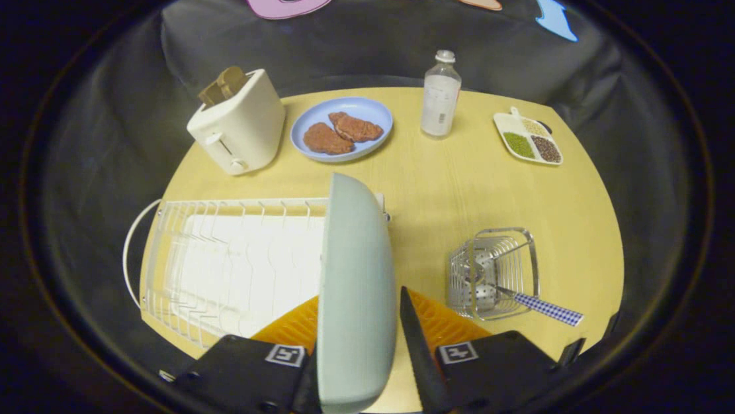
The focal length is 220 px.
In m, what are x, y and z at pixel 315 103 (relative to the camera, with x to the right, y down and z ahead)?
(-0.140, -0.314, 0.500)

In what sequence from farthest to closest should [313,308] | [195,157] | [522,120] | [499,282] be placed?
[195,157]
[522,120]
[499,282]
[313,308]

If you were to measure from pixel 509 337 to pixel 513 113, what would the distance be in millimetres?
537

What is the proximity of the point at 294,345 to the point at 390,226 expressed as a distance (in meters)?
0.263

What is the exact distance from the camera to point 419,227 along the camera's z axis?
0.315 metres

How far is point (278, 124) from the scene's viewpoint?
42.5 cm

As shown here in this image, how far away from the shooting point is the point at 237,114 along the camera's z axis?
0.285m

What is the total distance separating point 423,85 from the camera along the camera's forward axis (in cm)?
55.9

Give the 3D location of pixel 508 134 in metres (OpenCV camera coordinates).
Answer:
(0.290, -0.174, 0.356)

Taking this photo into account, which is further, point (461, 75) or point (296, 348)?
point (461, 75)

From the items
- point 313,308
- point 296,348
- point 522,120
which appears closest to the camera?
point 296,348

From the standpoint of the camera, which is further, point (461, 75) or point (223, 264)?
point (461, 75)

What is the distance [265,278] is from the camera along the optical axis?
301mm

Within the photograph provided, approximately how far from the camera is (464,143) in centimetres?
37.3

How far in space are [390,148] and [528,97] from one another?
1.810 ft

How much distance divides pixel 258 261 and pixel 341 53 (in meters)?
0.660

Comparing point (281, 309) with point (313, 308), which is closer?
point (313, 308)

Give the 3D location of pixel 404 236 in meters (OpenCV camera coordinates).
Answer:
(0.054, 0.050, 0.313)

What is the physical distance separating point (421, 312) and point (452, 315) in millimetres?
18

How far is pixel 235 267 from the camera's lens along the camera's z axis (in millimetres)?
314

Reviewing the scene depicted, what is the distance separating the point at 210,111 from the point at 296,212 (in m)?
0.284

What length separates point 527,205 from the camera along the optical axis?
303 mm

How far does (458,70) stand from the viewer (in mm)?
481
